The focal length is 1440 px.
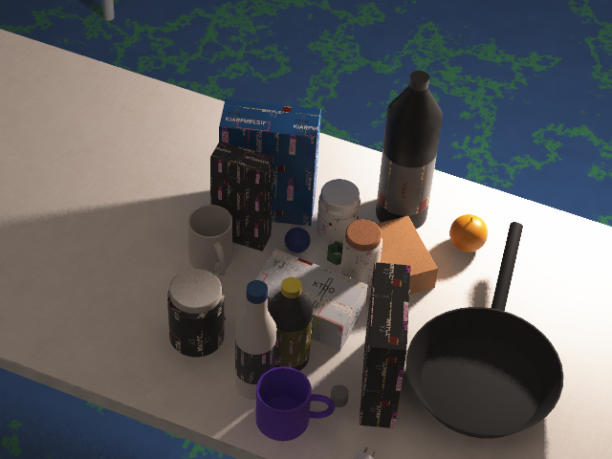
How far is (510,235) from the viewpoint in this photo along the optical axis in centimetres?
234.0

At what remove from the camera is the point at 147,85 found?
264.0 cm

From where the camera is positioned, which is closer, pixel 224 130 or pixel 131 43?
pixel 224 130

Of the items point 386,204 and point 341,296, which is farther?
point 386,204

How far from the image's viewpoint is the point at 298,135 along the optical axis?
89.43 inches

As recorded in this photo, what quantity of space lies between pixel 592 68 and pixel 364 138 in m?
0.649

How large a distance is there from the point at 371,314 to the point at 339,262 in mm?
322

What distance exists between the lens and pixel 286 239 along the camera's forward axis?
2.366 m

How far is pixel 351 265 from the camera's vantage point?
226.7 centimetres

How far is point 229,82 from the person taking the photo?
3.581 meters

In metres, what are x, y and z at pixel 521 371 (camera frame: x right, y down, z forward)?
(0.335, 0.220, 2.241)

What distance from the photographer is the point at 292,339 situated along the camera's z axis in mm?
2161

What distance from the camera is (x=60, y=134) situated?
8.358 feet

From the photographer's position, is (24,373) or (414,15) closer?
(24,373)

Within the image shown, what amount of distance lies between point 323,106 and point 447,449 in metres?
1.538

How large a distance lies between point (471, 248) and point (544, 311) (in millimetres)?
158

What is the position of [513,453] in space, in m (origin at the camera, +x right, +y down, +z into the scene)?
(0.308, 0.333, 2.145)

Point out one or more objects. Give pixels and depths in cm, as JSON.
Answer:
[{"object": "bottle", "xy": [254, 340], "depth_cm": 208.3}, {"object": "box", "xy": [384, 345], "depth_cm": 202.3}]
